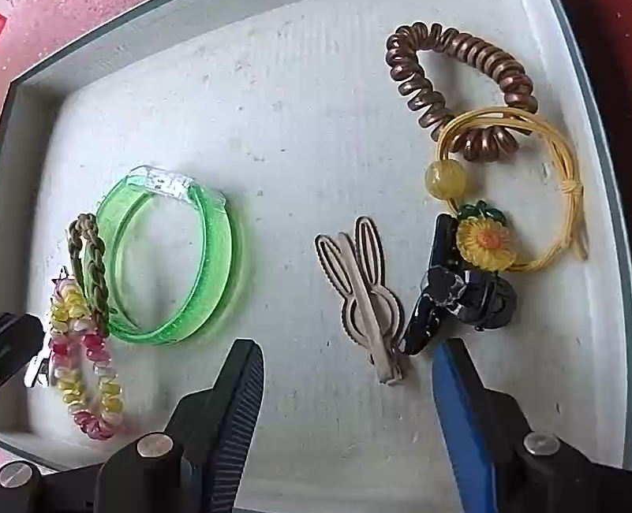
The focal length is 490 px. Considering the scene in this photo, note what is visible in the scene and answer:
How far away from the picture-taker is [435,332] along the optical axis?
143mm

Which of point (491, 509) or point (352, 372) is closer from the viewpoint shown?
point (491, 509)

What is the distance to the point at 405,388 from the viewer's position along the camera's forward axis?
5.89 inches

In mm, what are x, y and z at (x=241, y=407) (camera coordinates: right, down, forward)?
(-17, 34, 104)

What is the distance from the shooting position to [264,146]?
0.626 feet

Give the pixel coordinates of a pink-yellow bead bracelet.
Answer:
[83,372]

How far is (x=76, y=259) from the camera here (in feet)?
0.647

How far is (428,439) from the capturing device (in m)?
0.143

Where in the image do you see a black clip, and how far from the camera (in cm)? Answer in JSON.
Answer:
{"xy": [461, 301], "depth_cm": 13.2}

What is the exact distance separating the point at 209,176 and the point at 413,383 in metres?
0.117

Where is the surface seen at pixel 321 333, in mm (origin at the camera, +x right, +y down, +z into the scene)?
(2, 26, 165)

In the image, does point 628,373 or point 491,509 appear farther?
point 628,373

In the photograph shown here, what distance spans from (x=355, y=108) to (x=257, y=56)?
6.0 cm

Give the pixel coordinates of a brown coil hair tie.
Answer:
[414,88]

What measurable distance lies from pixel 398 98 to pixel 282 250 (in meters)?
0.071

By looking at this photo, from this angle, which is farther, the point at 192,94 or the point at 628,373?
the point at 192,94

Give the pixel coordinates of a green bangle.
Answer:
(217, 262)

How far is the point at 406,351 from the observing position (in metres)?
0.145

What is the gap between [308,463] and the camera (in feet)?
0.517

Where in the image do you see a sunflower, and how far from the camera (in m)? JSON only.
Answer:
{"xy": [485, 242], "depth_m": 0.135}

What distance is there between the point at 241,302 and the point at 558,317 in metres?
0.112

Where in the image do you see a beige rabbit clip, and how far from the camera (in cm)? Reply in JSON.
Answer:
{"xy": [367, 293], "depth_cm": 15.8}

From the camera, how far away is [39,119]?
26.6 cm
